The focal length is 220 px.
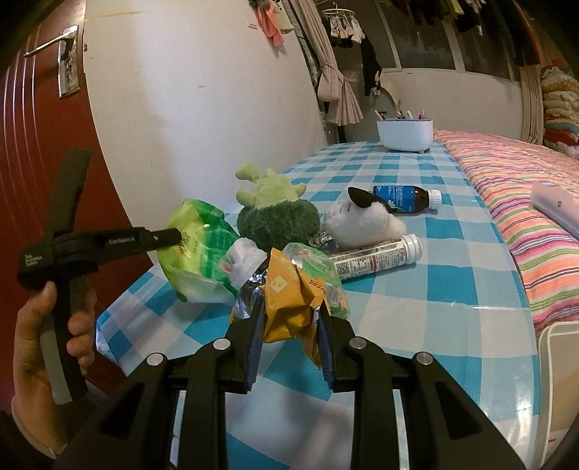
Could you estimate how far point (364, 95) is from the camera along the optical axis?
1.58 meters

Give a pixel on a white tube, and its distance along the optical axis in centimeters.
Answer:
[376,257], 21.2 centimeters

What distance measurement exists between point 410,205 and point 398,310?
0.621 ft

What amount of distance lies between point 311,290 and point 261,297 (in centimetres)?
2.5

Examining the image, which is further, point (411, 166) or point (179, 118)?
point (179, 118)

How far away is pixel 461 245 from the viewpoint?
21.8 cm

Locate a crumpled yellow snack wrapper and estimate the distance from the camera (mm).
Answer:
[290,300], 106 mm

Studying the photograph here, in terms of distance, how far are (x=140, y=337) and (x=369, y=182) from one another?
0.51m

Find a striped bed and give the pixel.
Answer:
[525,188]

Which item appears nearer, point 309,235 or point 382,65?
point 309,235

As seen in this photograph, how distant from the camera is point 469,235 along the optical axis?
0.23 metres

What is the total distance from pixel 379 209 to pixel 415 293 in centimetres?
8.8

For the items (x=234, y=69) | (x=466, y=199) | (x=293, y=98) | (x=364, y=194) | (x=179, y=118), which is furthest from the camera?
(x=293, y=98)

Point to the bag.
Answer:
(197, 231)

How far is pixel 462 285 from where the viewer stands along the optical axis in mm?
173

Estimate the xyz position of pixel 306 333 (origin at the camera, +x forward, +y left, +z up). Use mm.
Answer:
(107, -9, -44)

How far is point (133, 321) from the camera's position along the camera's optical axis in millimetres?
243

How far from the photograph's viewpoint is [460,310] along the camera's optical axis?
5.97 inches

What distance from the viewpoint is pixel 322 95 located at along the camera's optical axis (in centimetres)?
139.2

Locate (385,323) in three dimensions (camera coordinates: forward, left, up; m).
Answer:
(0.172, -0.084, -0.066)

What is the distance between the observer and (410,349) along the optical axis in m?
0.14

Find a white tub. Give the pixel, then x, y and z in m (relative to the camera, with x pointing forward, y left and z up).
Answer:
(405, 134), at (0.600, -0.389, 0.374)
